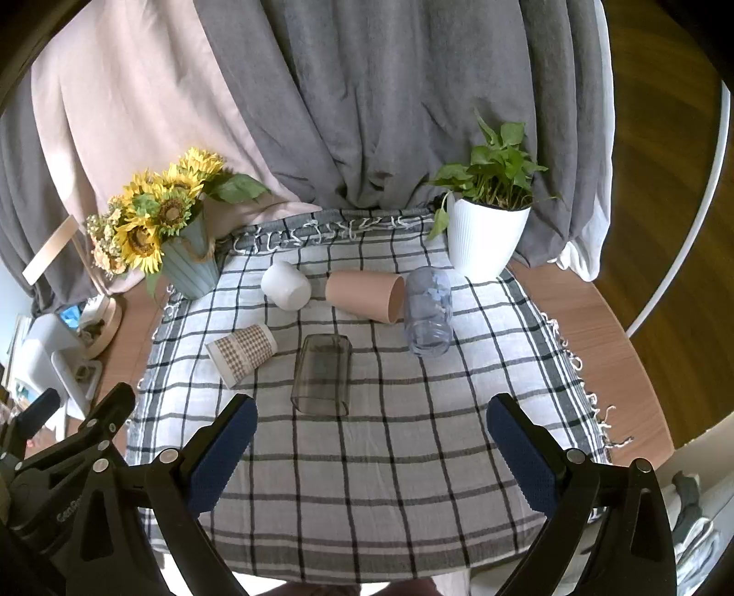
<question>The spot at <163, 368> is how far from the camera?
[A] 390 mm
[B] 234 mm</question>
<answer>A</answer>
<question>The spot at <244, 281> is how far from the camera?
[A] 514 mm
[B] 841 mm</question>
<answer>A</answer>
<question>The spot at <146, 359> is how far from the camera?
[A] 862 mm
[B] 411 mm
[C] 196 mm</question>
<answer>B</answer>
<question>The spot at <376, 150> is how far from the camera?
[A] 288 mm
[B] 672 mm
[C] 188 mm
[D] 440 mm</question>
<answer>D</answer>
